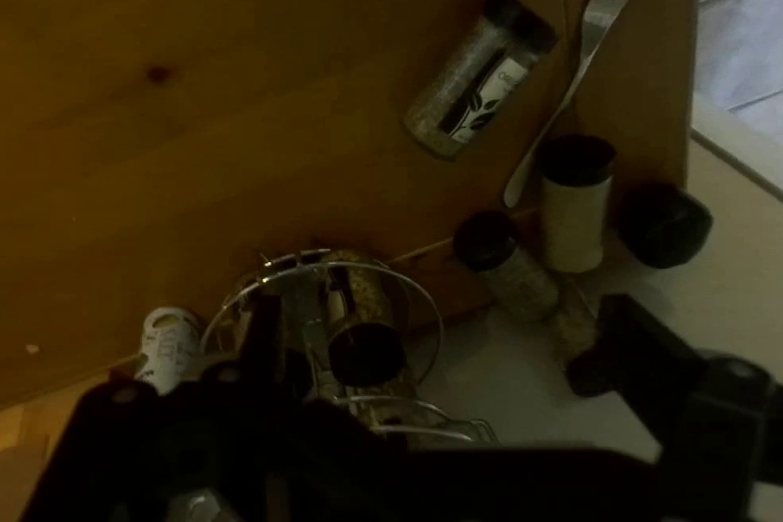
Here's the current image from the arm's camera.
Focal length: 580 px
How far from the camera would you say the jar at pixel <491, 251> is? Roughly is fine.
16 in
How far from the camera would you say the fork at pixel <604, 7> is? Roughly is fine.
13 in
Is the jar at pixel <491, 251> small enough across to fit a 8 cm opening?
yes
